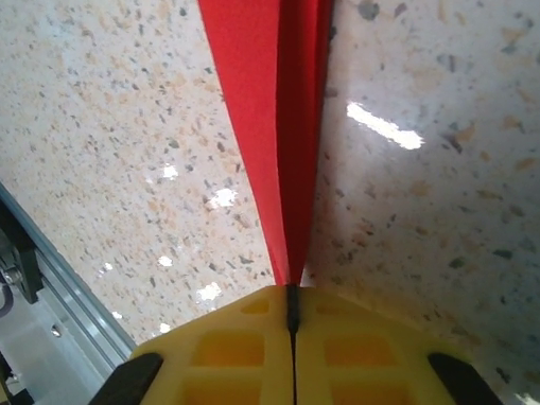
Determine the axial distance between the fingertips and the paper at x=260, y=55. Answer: 1.0 centimetres
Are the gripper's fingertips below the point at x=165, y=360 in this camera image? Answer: no
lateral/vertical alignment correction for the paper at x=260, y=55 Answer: left: 0.7 centimetres, then up: 5.4 centimetres
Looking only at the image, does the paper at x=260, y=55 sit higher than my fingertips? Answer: yes
